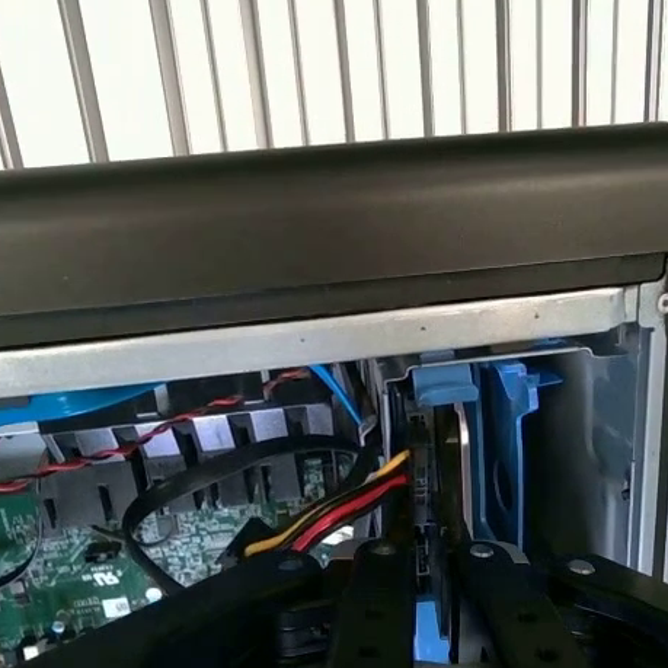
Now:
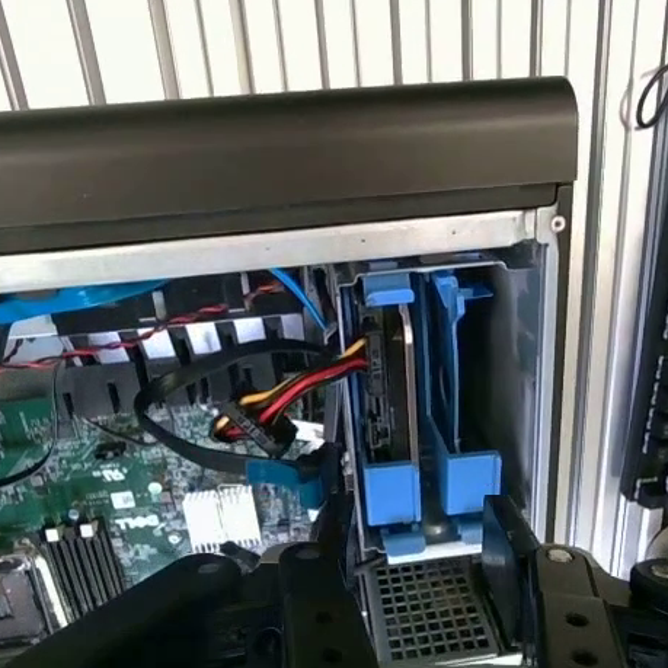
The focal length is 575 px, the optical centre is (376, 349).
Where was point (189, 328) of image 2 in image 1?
[197, 421]
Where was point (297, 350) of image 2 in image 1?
[325, 448]
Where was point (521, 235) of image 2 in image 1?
[620, 317]
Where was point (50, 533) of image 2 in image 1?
[28, 651]
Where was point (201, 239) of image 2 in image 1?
[215, 330]
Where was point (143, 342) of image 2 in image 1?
[141, 446]
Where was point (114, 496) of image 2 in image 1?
[106, 604]
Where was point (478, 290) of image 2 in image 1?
[544, 376]
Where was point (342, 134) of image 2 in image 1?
[398, 196]
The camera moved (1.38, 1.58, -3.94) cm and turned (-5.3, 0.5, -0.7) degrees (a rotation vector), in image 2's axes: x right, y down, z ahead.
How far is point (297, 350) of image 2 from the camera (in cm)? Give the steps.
Same point in image 1: (325, 448)
Lens distortion: small
With the camera's turn undone = (325, 448) rotated by (5.3, -0.5, 0.7) degrees = (320, 393)
Parallax in y = 393 - 350 = 43 px
Pixels from centre = 393 - 349 = 44 px
Depth = (focal length * move down - pixels from centre * move ahead) / parallax = (575 * 1.58 - 44 * (-3.94)) / 43 = (908.5 - (-173.36)) / 43 = 1081.86 / 43 = 25.2 cm
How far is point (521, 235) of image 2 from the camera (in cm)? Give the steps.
Same point in image 1: (620, 317)
Lens distortion: small
With the camera's turn undone = (620, 317) rotated by (5.3, -0.5, 0.7) degrees = (617, 266)
Parallax in x = 617 - 521 = 96 px
Pixels from centre = 617 - 376 = 241 px
Depth = (focal length * move right - pixels from centre * move ahead) / parallax = (575 * 1.38 - 241 * (-3.94)) / 96 = (793.5 - (-949.54)) / 96 = 1743.04 / 96 = 18.2 cm
